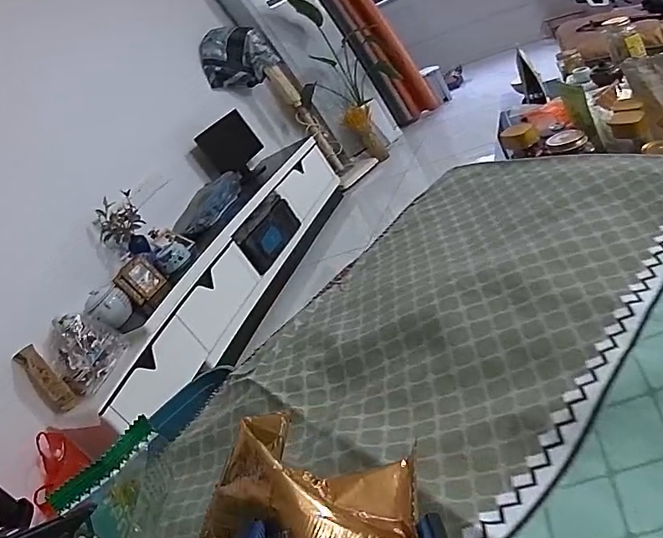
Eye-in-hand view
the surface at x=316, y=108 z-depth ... 3.18 meters.
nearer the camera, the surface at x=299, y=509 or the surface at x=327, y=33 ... The surface at x=299, y=509.
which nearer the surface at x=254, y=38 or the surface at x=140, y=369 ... The surface at x=140, y=369.
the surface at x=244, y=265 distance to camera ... 2.17 meters.
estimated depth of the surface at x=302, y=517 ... 0.11 meters.
